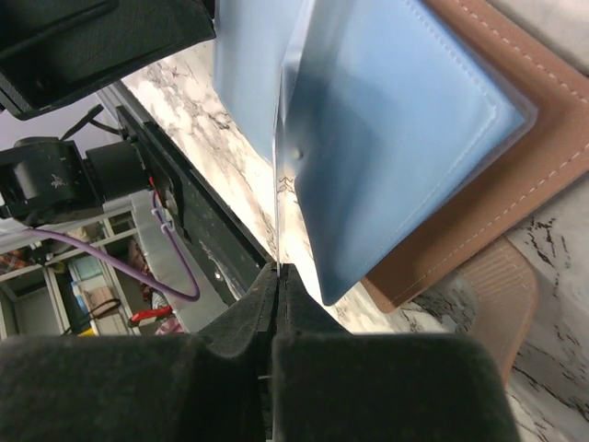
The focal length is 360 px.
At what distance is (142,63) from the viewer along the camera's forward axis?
0.494ft

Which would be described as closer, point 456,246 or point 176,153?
point 456,246

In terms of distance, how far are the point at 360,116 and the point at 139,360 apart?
0.296 ft

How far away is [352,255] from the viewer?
0.11m

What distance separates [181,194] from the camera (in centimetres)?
38.3

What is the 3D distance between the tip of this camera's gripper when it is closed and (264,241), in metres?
0.10

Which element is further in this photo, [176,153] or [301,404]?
[176,153]

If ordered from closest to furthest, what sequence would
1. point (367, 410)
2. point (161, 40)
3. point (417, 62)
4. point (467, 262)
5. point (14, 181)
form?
1. point (367, 410)
2. point (417, 62)
3. point (467, 262)
4. point (161, 40)
5. point (14, 181)

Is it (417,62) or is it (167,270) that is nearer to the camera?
(417,62)

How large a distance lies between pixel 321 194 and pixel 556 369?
8.8 centimetres

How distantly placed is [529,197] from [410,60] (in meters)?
0.04

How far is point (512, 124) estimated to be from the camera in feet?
0.22

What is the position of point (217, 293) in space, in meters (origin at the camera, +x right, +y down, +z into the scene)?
(-0.090, 0.079, 0.407)

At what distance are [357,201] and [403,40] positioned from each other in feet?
0.15

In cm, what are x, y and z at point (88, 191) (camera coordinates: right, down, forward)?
(-22.6, -3.5, 38.8)

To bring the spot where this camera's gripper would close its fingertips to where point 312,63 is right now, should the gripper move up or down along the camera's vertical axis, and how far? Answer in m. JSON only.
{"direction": "up", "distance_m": 0.071}

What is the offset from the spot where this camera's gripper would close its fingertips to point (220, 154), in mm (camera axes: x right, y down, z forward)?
(-48, -68, 101)

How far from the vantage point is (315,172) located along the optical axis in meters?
0.13

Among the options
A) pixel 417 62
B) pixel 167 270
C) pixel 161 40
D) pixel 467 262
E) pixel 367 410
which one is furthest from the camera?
pixel 167 270

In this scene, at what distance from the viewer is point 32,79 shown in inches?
5.56

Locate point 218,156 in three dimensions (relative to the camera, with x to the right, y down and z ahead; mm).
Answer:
(-56, -48, 255)

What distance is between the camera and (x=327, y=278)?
127mm

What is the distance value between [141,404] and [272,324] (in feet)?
0.18

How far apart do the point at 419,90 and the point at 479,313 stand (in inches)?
2.87

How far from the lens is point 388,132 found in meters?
0.09

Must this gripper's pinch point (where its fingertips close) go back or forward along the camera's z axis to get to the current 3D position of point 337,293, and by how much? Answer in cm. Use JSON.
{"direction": "back", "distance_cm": 2.6}

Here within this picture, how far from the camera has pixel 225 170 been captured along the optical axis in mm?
253
